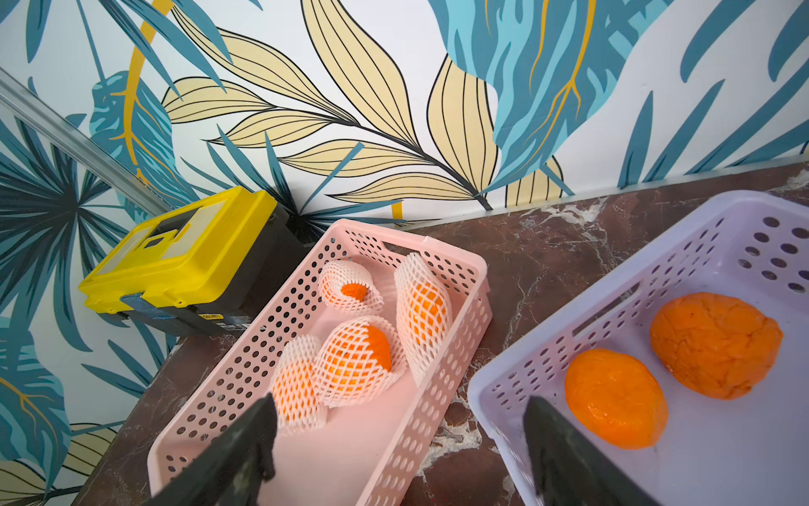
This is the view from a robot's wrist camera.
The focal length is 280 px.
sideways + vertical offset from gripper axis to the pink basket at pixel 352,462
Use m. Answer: left: 0.047m, down: 0.225m
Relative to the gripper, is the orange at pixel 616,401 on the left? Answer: no
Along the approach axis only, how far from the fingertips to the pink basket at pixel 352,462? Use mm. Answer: 107mm
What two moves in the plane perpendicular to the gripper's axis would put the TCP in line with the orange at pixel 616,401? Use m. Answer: right: 0.154m, down: 0.092m
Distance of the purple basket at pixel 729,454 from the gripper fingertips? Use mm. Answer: 259mm
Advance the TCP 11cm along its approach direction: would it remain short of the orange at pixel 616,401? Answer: no
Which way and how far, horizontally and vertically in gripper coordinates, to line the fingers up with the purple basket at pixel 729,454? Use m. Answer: right: 0.225m, down: 0.115m
